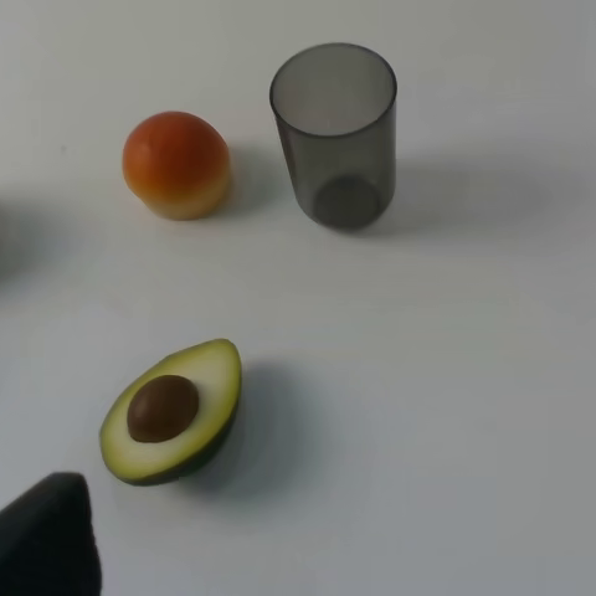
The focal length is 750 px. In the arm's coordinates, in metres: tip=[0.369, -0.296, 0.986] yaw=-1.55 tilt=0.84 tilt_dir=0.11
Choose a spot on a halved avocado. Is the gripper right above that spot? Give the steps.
Halved avocado: at (171, 412)
Where the gripper would land: below the image
Offset right in the image ≈ -0.109 m
Offset up in the image ≈ 0.088 m
Image right, in the arm's axes = (cos(yaw), sin(yaw)) = (cos(-1.55), sin(-1.55)) = (0.021, -1.000)
Image up, in the arm's axes = (-sin(yaw), cos(yaw)) = (1.000, 0.021)
Move = offset right · image right + offset up · image up = -0.109 · (0.021, -1.000) + 0.088 · (1.000, 0.021) = (0.086, 0.111) m
New position = tip + move = (0.369, -0.296) + (0.086, 0.111) = (0.455, -0.185) m
Distance to move = √(0.086² + 0.111²) = 0.140 m
Lined up (within 0.02 m)? 0.140 ≥ 0.02, so no
